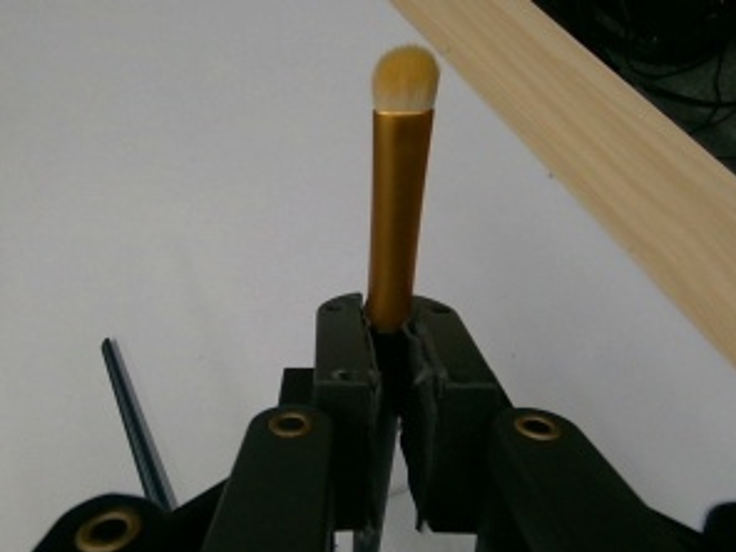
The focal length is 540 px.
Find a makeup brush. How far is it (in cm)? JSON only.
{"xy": [406, 68], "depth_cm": 7.8}
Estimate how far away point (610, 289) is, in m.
0.26
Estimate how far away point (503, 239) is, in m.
0.27
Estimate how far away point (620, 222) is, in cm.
30.0
